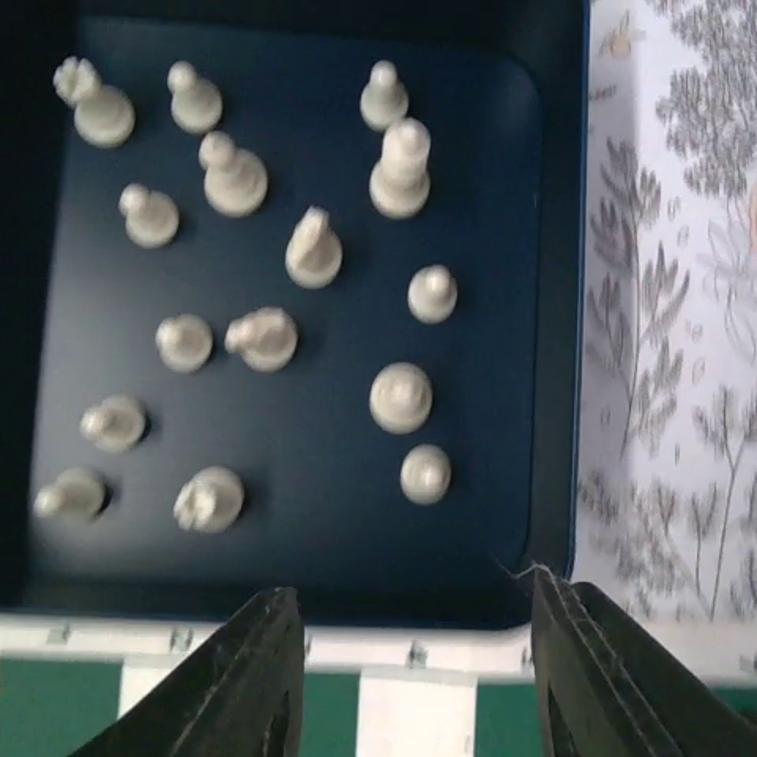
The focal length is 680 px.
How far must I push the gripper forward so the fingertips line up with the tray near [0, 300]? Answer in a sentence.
The axial distance from the jaws to the tray is 0.131 m.
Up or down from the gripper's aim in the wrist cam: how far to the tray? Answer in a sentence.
In the eye-in-hand camera, the up/down gap between the gripper's aim and the tray is 0.004 m up.
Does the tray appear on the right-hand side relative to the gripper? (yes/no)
No
